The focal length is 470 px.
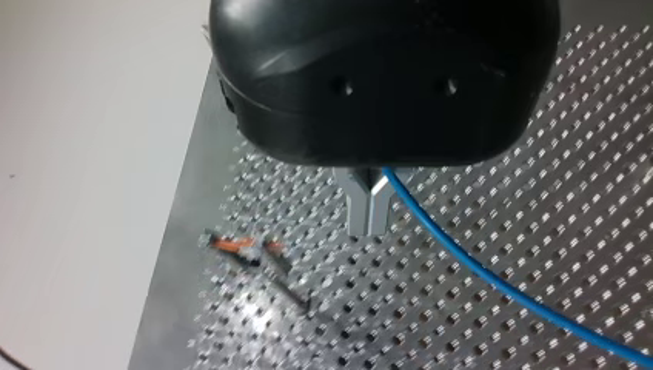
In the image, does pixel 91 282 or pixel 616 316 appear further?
pixel 91 282

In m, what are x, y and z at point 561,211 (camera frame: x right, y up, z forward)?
(0.185, -0.010, 0.379)

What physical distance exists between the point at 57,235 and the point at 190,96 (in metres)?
0.188

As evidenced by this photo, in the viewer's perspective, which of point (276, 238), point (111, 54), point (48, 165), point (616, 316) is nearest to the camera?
point (616, 316)

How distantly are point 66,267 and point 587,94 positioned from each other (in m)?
0.492

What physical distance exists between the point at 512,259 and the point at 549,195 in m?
0.065

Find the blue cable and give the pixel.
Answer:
(478, 270)

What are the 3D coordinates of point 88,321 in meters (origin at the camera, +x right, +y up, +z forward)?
(-0.210, -0.105, 0.405)

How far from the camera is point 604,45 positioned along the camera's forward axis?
1.428ft

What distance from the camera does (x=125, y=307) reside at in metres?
0.405

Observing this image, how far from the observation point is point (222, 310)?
0.388m

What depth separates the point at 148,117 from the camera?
49.5 cm

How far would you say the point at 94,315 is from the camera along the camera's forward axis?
0.407 m

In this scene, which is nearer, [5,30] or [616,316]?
[616,316]

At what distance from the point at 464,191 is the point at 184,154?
27.1cm

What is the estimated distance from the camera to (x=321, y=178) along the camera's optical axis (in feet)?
1.417

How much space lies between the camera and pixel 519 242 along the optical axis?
0.375 m

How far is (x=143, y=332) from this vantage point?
0.391 meters
